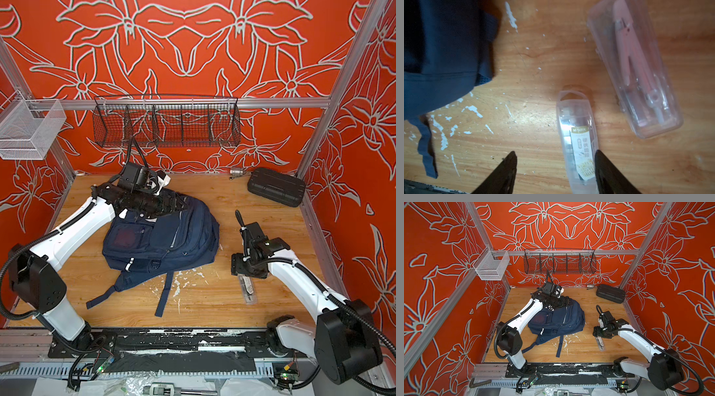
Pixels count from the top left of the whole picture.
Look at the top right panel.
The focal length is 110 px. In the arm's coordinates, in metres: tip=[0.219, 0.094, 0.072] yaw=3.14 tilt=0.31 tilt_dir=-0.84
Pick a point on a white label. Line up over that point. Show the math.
White label: at (579, 139)
Going straight down, the gripper lands at: (562, 129)
Gap right in the picture ≈ 0.021 m
Gap up in the picture ≈ -0.011 m
Picture right, in the arm's axes = (cos(yaw), sin(yaw)) = (cos(3.14), sin(3.14)) = (-1.000, 0.002)
Picture up, in the arm's axes = (-sin(yaw), cos(yaw)) = (-0.002, -1.000)
Move = gap right * picture right + gap up * picture up = 0.021 * (-1.000, 0.002) + (-0.011) * (-0.002, -1.000) = (-0.021, 0.011) m
Goal = tip + move = (0.219, 0.094) + (-0.021, 0.011) = (0.198, 0.105) m
Distance to move = sqrt((-0.021)^2 + 0.011^2) = 0.024 m
Lined up already (within 0.02 m)? 0.024 >= 0.02, so no
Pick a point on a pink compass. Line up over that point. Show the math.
Pink compass: at (641, 67)
Going straight down, the gripper lands at: (562, 129)
Gap right in the picture ≈ 0.079 m
Gap up in the picture ≈ 0.069 m
Picture right, in the arm's axes = (cos(yaw), sin(yaw)) = (cos(3.14), sin(3.14)) = (-1.000, 0.002)
Picture up, in the arm's axes = (-sin(yaw), cos(yaw)) = (-0.002, -1.000)
Move = gap right * picture right + gap up * picture up = 0.079 * (-1.000, 0.002) + 0.069 * (-0.002, -1.000) = (-0.079, -0.069) m
Goal = tip + move = (0.219, 0.094) + (-0.079, -0.069) = (0.140, 0.025) m
Distance to move = sqrt((-0.079)^2 + (-0.069)^2) = 0.105 m
Lined up already (within 0.02 m)? 0.105 >= 0.02, so no
